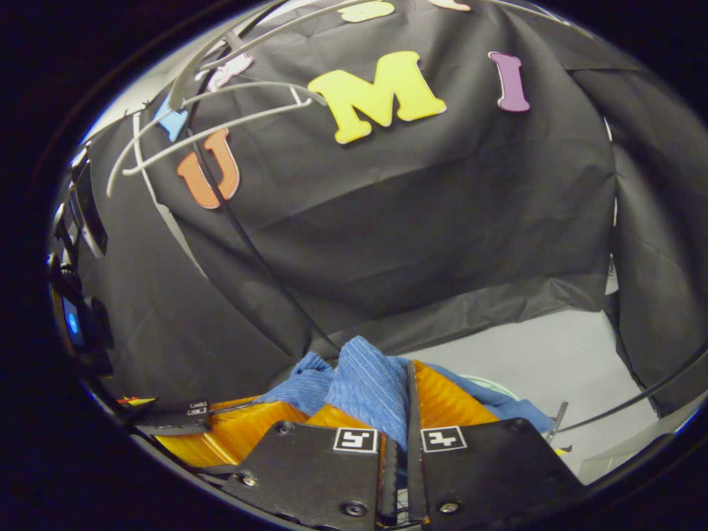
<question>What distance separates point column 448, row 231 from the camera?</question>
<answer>It's about 68.9 cm away.</answer>
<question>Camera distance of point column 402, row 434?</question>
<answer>6.7 cm.</answer>
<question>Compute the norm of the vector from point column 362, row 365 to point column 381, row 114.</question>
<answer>Just about 65.3 cm.</answer>
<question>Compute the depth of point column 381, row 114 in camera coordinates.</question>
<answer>Maybe 50.8 cm.</answer>
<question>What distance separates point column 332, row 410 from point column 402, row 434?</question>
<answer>Around 3.4 cm, point to point.</answer>
